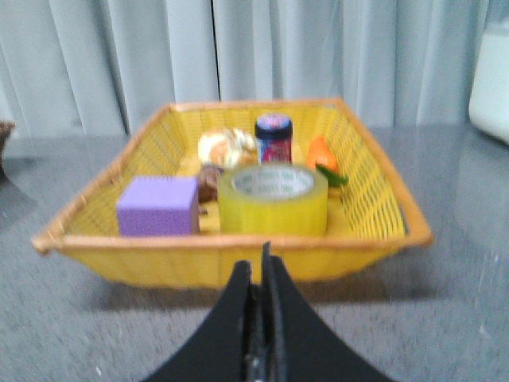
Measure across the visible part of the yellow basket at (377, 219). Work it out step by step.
Actual size ≈ 29.2 cm
Edge pixels: (73, 199), (406, 188)
Size in pixels = √((406 − 73)² + (199 − 188)²) = 333 px
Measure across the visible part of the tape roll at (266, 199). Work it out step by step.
Actual size ≈ 10.0 cm
Edge pixels: (218, 197), (326, 200)
Size in pixels = √((326 − 218)² + (200 − 197)²) = 108 px
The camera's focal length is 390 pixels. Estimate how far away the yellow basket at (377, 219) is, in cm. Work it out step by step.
Distance = focal length × actual size / size in pixels = 390 × 29.2 / 333 = 34.2 cm
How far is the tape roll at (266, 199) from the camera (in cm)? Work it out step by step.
Distance = focal length × actual size / size in pixels = 390 × 10.0 / 108 = 36.1 cm
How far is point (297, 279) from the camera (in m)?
0.329
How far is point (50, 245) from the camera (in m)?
0.281
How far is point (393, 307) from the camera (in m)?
0.299
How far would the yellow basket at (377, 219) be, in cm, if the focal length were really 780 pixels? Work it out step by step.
Distance = focal length × actual size / size in pixels = 780 × 29.2 / 333 = 68.4 cm
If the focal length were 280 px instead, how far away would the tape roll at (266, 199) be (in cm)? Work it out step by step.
Distance = focal length × actual size / size in pixels = 280 × 10.0 / 108 = 25.9 cm
